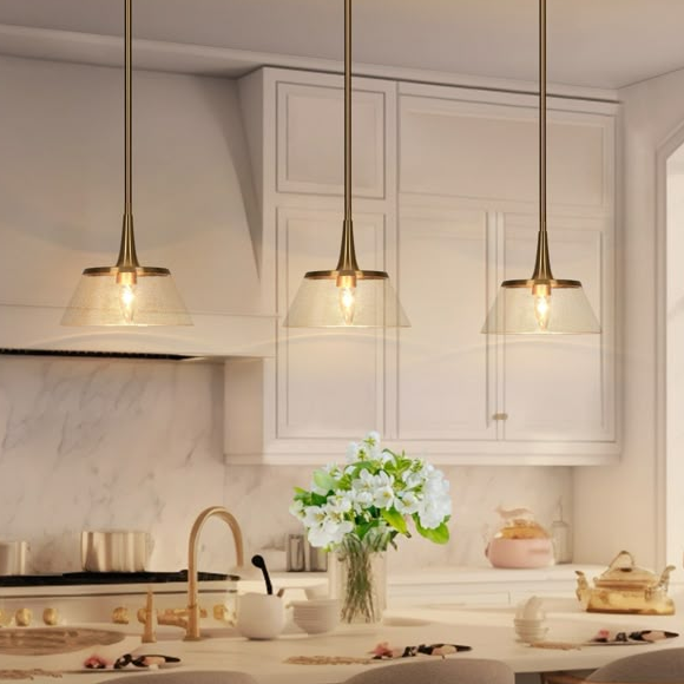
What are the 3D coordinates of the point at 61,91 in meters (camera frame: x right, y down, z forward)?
(-1.00, -0.89, 5.77)

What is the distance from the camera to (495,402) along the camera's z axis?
248 inches

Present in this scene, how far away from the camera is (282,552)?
6.13 m

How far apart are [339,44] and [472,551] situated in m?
2.19

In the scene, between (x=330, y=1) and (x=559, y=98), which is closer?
(x=330, y=1)

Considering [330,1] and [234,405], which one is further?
[234,405]

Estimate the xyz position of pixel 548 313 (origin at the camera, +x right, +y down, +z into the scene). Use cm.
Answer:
(56, -8, 440)

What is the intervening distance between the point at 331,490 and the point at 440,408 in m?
2.19

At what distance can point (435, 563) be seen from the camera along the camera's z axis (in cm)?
660

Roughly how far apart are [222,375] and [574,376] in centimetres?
140

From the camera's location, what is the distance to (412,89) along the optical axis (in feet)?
20.2

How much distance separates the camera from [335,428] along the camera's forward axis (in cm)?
596

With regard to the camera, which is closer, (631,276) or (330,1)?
(330,1)

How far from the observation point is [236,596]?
4.10 meters

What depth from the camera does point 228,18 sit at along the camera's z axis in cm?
539

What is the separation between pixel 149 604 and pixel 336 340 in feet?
7.88

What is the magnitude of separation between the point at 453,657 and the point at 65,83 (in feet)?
10.4

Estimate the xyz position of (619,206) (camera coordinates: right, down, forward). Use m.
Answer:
(1.13, -0.55, 6.58)

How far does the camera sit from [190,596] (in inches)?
150

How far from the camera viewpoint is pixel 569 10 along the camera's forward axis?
5285 millimetres

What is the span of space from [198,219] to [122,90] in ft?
1.81
